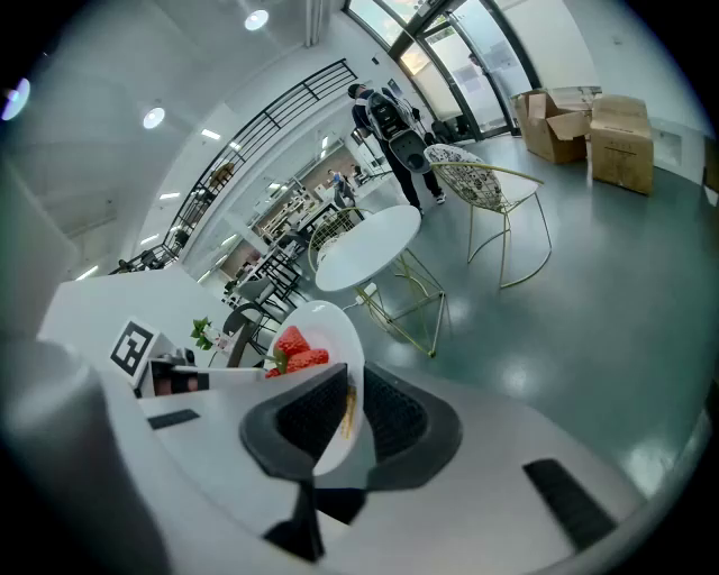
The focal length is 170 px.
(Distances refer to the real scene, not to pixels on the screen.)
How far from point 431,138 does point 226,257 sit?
634.5 centimetres

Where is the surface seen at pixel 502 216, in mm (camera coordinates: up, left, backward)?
(536, -1159, -1069)

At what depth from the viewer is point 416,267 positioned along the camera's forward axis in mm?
1356

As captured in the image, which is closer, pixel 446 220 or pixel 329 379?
pixel 329 379

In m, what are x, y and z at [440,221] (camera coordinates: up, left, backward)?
(0.615, -0.830, -1.560)

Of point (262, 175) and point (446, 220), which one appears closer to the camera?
point (446, 220)

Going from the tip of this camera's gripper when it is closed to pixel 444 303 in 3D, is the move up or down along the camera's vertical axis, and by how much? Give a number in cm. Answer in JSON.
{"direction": "down", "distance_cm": 7.9}

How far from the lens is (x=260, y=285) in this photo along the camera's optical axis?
202.9 centimetres

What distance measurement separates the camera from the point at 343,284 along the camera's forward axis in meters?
0.53

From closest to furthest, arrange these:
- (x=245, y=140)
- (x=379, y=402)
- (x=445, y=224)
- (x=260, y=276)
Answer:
(x=379, y=402)
(x=445, y=224)
(x=260, y=276)
(x=245, y=140)

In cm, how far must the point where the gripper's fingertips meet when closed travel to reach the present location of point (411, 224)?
50.6

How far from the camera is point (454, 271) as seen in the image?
3.578 ft

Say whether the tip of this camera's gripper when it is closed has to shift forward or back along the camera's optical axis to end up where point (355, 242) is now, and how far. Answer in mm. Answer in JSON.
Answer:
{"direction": "forward", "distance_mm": 614}

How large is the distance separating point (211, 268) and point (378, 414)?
6153mm

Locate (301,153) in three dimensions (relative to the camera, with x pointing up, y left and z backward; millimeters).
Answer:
(3745, 1652, -4063)

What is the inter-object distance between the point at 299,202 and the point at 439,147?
4.62 metres

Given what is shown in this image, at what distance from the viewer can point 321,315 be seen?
14.5cm

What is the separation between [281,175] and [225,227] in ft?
7.22

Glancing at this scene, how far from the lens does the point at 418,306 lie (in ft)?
3.58

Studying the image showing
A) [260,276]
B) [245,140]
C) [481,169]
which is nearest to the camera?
[481,169]

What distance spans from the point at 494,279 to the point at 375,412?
1113 mm

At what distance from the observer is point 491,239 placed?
102.9 centimetres

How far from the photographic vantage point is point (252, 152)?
3.37m

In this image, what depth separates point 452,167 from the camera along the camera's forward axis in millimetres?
538

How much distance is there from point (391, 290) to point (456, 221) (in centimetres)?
90.7

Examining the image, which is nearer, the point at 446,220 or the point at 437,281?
the point at 437,281

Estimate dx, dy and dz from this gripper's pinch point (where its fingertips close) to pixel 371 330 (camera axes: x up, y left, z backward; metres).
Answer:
(-0.300, -0.098, -1.101)
